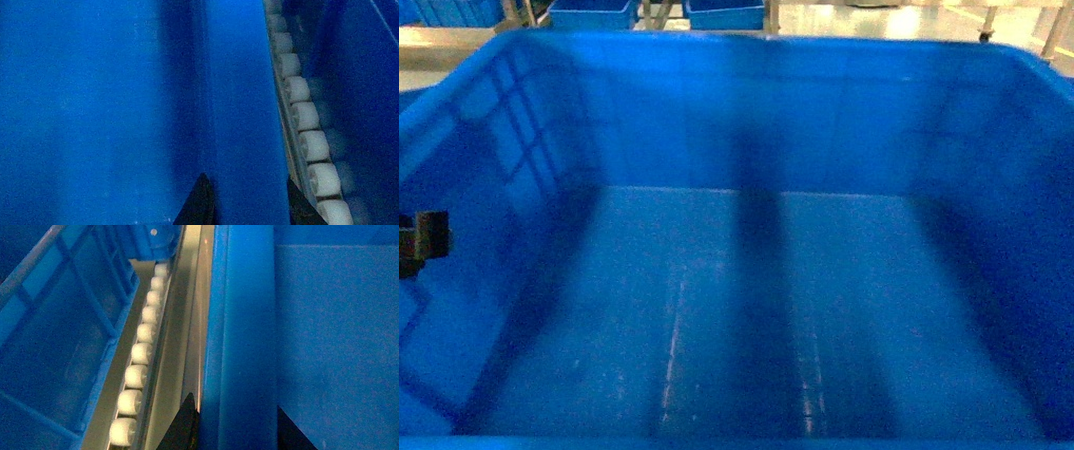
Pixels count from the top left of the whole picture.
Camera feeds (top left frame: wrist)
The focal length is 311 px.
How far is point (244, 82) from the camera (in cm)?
7.9
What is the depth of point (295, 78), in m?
0.33
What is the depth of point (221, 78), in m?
0.08
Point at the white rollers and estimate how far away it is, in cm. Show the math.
Location: (317, 149)
Edges: (312, 130), (317, 162)
Apparent span = sqrt((317 - 312)^2 + (162 - 130)^2) = 32 px
Actual span: about 3.1 cm
Depth = focal length * actual span / apparent span = 311 * 3.1 / 32 = 30.1 cm
